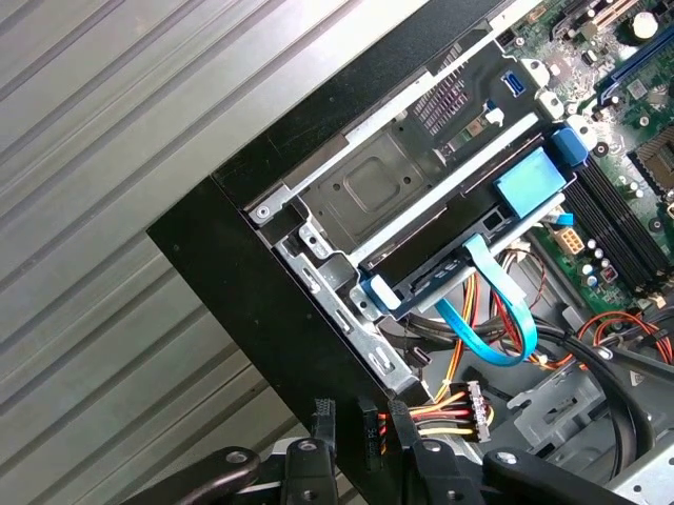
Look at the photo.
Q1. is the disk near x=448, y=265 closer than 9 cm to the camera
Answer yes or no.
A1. no

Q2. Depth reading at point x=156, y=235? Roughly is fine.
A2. 17 cm

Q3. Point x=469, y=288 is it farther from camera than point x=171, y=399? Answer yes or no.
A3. no

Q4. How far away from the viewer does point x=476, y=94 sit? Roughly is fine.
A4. 22 cm

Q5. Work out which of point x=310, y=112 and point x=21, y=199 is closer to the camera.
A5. point x=310, y=112

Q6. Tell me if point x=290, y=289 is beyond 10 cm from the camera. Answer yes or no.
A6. yes

